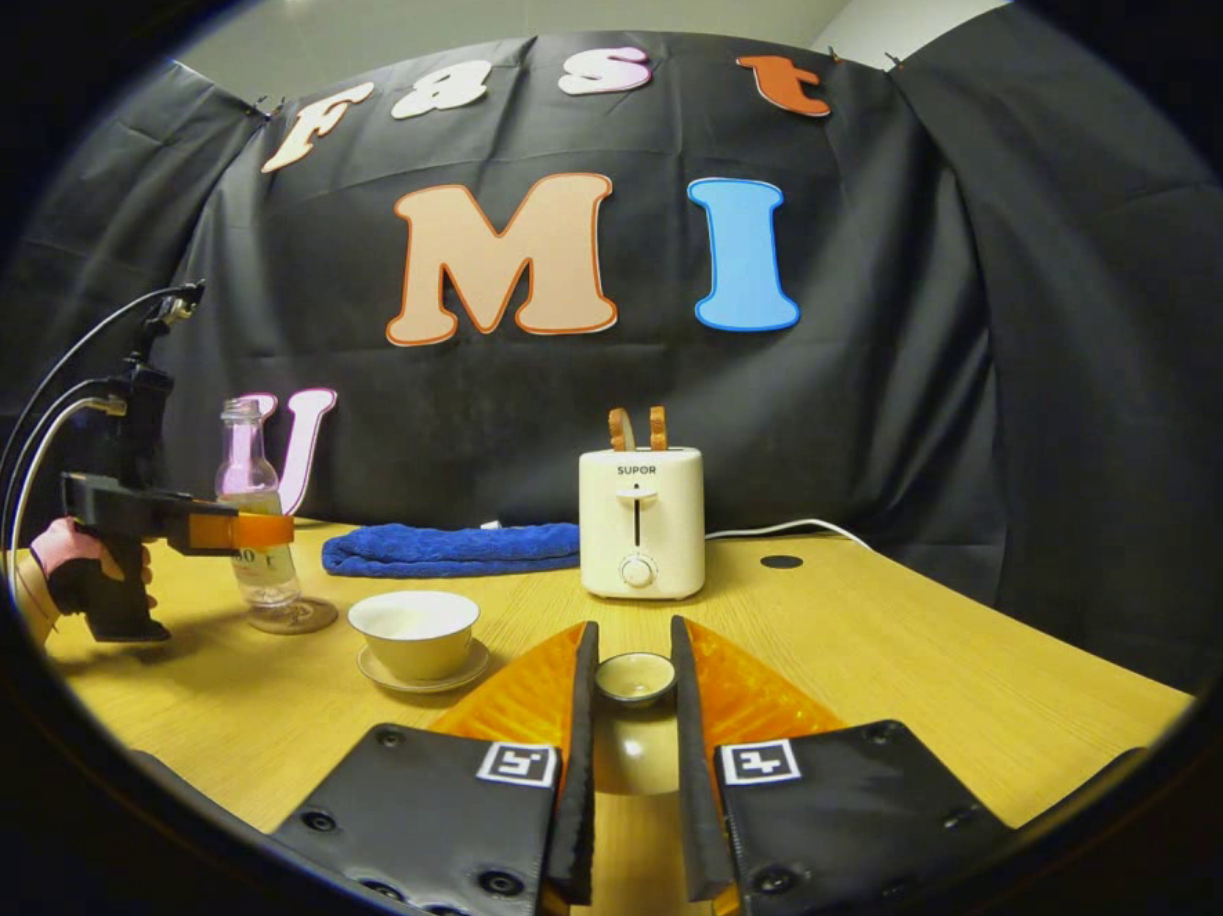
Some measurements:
Of the blue towel and the cup located at (413, 622), the one in front from the camera's view is the cup.
The real-world distance between the blue towel located at (383, 550) and the cup located at (413, 622) is approximately two hundred eighty-two millimetres.
Side to side, the width of the white toaster is about one hundred twenty-six millimetres.
In this image, the depth of the white toaster is roughly four hundred twenty-one millimetres.
